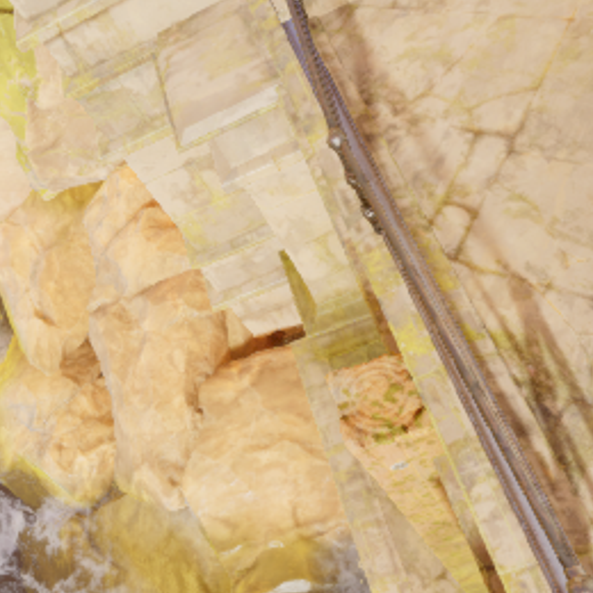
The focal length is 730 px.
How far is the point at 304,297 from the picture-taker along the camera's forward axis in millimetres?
11136

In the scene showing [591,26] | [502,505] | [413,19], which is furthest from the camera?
[413,19]

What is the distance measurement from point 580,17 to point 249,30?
3.34 m

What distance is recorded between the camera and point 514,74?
202 inches

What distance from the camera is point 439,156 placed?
502 centimetres

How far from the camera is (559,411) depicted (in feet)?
13.5

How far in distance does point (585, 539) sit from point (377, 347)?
6.87m

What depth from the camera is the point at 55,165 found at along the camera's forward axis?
14544mm

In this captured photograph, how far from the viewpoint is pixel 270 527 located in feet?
39.7

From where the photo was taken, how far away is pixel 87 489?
13.4 m

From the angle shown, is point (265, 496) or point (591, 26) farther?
point (265, 496)

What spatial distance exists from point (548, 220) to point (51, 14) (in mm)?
5418

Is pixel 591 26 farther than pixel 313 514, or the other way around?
pixel 313 514

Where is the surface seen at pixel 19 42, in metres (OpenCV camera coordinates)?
(-2.97, -2.75, 7.22)

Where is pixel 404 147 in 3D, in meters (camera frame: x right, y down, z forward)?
(0.69, -1.03, 5.13)

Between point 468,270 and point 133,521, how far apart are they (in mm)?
10013

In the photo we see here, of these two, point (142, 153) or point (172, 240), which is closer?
point (142, 153)

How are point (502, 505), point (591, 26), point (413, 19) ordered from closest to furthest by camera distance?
point (502, 505) < point (591, 26) < point (413, 19)

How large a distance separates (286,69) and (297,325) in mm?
8269

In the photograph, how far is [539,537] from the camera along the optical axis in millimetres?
3790

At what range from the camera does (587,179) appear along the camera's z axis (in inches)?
183

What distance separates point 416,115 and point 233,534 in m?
8.74

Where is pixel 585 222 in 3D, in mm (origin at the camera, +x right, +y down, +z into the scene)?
(1547, -449, 4540)
